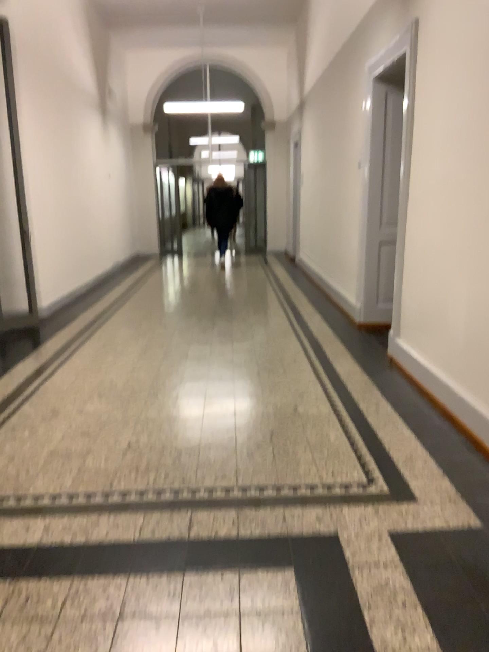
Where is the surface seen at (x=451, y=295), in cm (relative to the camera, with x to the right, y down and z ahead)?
(124, -14, 324)

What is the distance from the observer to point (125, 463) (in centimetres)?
278

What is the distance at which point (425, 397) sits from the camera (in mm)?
3557

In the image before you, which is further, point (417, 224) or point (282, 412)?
point (417, 224)

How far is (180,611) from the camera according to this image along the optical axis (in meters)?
1.77

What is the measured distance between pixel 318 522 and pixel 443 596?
1.84 feet

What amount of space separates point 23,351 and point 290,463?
3210mm

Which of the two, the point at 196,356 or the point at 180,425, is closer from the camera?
the point at 180,425

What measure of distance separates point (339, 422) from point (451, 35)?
2.37 meters

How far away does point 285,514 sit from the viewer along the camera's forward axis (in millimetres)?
2301

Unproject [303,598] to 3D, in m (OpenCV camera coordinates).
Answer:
(0.20, 0.94, 1.81)

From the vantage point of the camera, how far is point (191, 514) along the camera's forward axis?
7.59ft

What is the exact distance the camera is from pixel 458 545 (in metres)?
2.08

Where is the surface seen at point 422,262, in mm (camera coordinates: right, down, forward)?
(1196, -377, 3615)

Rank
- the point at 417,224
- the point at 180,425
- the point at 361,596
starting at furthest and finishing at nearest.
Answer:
1. the point at 417,224
2. the point at 180,425
3. the point at 361,596

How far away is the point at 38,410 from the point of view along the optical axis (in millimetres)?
3508

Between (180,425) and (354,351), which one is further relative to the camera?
(354,351)

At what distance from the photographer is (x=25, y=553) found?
212cm

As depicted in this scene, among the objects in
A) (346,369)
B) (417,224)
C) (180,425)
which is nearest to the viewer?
(180,425)

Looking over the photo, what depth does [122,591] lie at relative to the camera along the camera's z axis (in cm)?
187

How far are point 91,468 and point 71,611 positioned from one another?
39.2 inches

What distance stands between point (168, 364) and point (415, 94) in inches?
107

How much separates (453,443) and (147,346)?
115 inches
